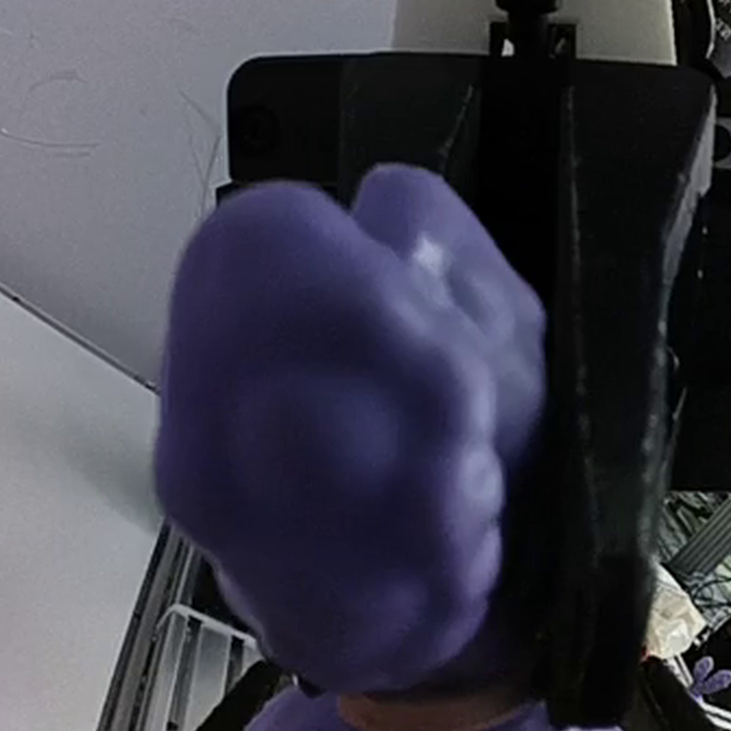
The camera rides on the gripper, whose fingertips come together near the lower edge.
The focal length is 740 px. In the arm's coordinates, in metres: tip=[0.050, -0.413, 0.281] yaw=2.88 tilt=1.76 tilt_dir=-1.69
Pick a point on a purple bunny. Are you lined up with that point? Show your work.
Purple bunny: pixel (352, 393)
Going straight down, the gripper lands: below the picture
Error right in the picture ≈ -0.038 m
Error up in the picture ≈ -0.038 m, after correcting for the viewing angle (in raw pixels, the point is above the landing spot)
Picture right, in the arm's axes = (cos(yaw), sin(yaw)) = (cos(2.88), sin(2.88)) = (-0.966, 0.259)
Picture up, in the arm's axes = (-sin(yaw), cos(yaw)) = (-0.259, -0.966)
Move = error right · picture right + error up · picture up = -0.038 · (-0.966, 0.259) + (-0.038) · (-0.259, -0.966) = (0.047, 0.027) m
Target = tip + move = (0.050, -0.413) + (0.047, 0.027) = (0.097, -0.386) m
Length of the move = √(0.047² + 0.027²) = 0.054 m
Lined up (within 0.02 m)? 0.054 ≥ 0.02, so no
